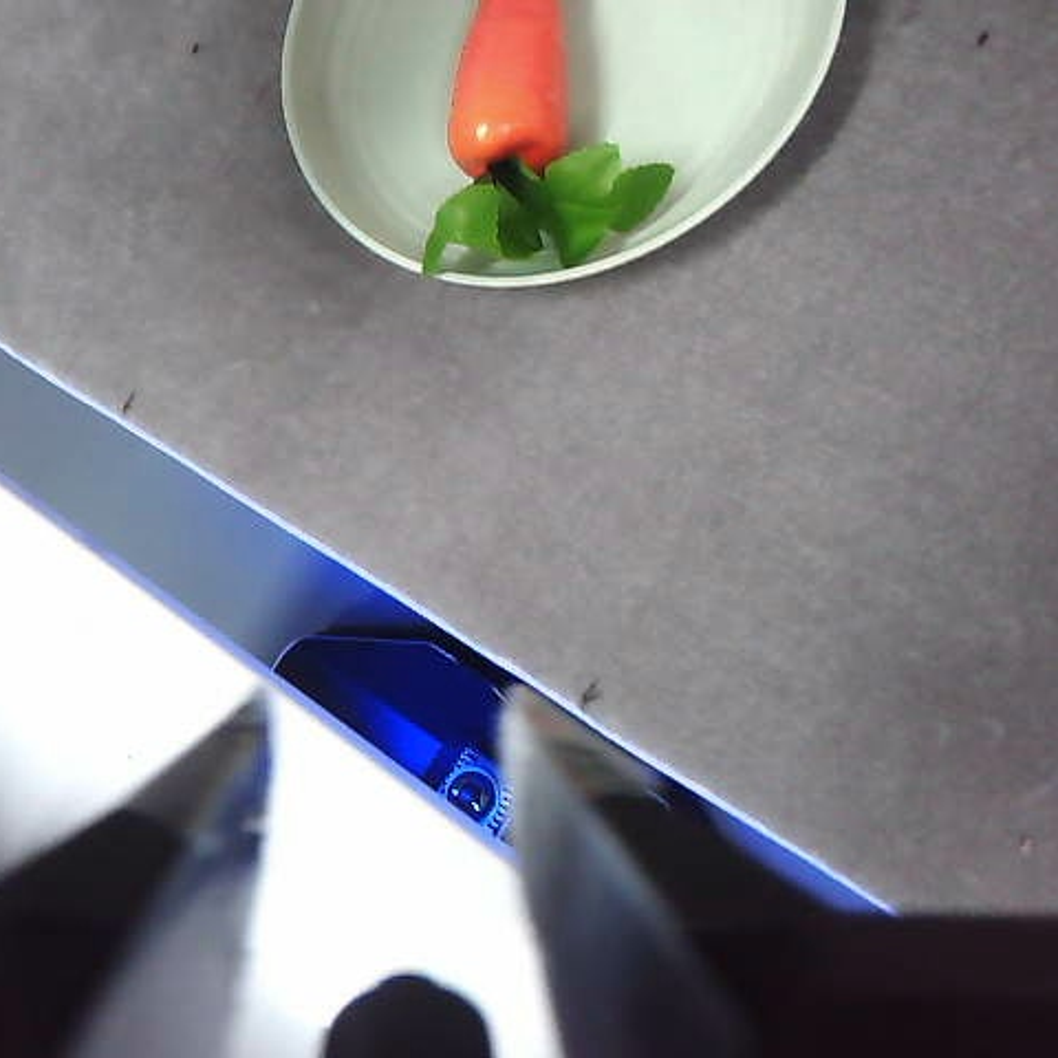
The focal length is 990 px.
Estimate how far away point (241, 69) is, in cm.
42.1
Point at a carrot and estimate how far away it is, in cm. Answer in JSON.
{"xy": [510, 89], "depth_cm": 33.2}
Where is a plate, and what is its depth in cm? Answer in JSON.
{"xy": [699, 87], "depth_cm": 34.8}
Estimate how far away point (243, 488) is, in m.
0.383
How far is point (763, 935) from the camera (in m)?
0.065
